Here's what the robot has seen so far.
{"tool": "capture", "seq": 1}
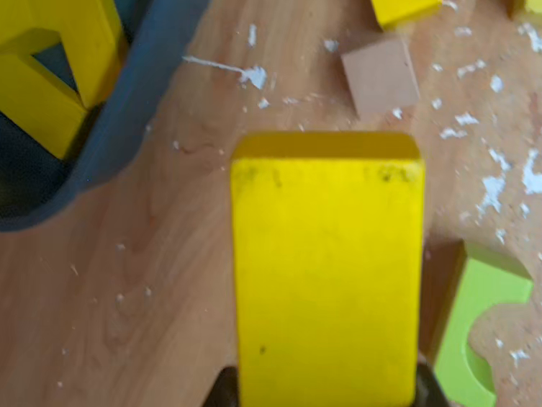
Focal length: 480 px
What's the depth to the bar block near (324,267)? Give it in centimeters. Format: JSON {"answer_cm": 7.3}
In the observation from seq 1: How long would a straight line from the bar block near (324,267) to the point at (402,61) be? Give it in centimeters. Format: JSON {"answer_cm": 15.4}
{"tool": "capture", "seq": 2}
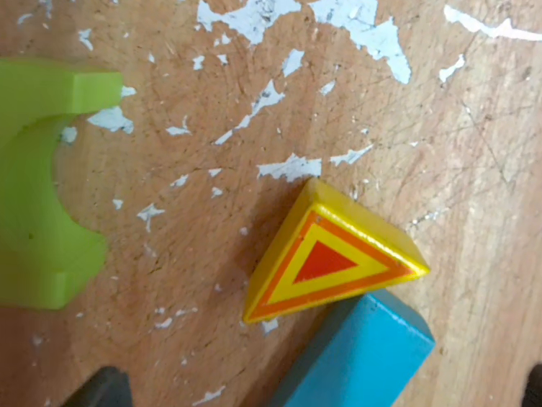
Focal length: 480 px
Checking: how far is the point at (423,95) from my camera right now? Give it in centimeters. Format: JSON {"answer_cm": 15.1}
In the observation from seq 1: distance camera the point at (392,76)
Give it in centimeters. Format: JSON {"answer_cm": 20.5}
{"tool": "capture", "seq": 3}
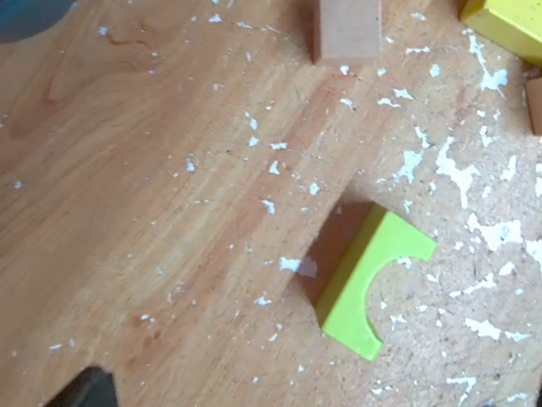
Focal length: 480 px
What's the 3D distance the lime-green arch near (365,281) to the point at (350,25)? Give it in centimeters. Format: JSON {"answer_cm": 11.1}
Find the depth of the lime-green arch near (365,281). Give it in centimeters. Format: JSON {"answer_cm": 22.8}
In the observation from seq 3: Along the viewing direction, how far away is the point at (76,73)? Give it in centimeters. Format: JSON {"answer_cm": 24.2}
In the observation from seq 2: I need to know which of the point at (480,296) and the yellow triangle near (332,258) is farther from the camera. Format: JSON {"answer": "point at (480,296)"}
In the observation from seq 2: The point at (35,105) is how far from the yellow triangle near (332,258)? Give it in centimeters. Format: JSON {"answer_cm": 8.6}
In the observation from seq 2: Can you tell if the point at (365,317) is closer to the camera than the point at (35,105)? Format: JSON {"answer": false}
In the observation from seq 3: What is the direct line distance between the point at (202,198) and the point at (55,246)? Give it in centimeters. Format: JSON {"answer_cm": 7.1}
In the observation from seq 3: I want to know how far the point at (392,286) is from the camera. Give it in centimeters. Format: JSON {"answer_cm": 25.9}
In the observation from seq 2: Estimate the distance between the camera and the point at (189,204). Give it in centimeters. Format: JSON {"answer_cm": 16.3}
